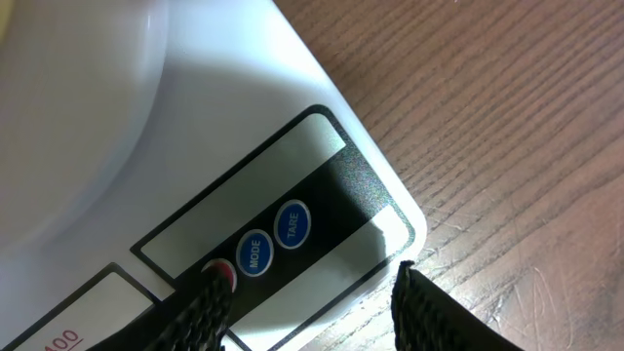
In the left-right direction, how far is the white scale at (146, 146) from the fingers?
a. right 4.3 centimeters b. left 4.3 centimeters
b.
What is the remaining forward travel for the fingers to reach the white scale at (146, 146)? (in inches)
0.3 inches
